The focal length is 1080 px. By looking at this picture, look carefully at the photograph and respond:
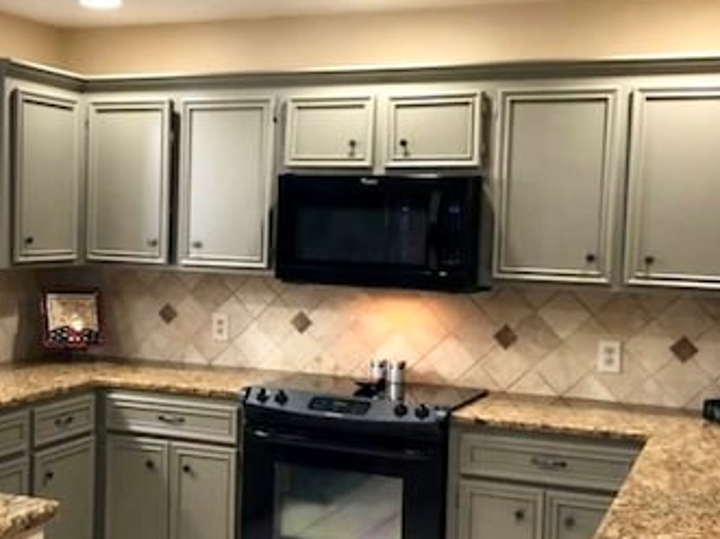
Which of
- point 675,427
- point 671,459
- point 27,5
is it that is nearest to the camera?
point 671,459

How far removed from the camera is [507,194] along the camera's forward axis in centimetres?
413

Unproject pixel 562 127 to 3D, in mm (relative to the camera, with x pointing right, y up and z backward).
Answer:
(729, 519, -4072)

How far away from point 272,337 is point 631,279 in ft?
5.17

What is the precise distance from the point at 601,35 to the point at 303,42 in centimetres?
123

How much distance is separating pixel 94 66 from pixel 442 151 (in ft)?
6.02

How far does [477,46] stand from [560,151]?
0.66 metres

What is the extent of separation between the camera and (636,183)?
3986 mm

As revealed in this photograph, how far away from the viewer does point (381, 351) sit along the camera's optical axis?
4.60 m

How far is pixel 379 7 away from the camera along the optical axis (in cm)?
451

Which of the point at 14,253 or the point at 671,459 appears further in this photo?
the point at 14,253

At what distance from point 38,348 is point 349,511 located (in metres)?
1.82

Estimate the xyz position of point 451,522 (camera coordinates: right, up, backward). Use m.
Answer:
(0.32, -0.90, -3.89)

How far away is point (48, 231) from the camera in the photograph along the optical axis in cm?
447

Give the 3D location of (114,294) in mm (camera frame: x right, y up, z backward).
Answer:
(-1167, -118, -5043)

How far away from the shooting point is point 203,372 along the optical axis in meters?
4.64

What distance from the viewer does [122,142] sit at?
4.65 m

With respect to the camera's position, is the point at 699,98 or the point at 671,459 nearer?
the point at 671,459

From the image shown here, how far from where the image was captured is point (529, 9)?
440cm

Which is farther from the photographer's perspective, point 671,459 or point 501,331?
point 501,331

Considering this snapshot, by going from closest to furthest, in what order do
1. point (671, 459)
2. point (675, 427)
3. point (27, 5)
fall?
1. point (671, 459)
2. point (675, 427)
3. point (27, 5)

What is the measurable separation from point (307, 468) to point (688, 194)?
1.67m

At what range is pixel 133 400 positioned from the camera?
14.2 feet
